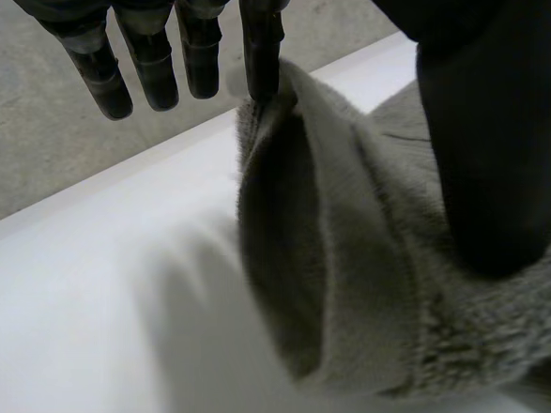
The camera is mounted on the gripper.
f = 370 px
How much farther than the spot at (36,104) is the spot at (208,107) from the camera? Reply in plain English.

Seen from the camera, the spot at (208,107) lies further off than the spot at (36,104) by about 128 mm.

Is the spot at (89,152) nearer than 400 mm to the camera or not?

No

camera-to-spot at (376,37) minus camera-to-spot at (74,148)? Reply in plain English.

The front-to-back separation from the spot at (74,148) back to the spot at (376,37) is 245 mm.

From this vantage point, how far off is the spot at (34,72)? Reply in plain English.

Along the camera's viewing axis, the spot at (34,72) is 536 mm out.

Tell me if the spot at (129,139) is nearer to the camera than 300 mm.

No

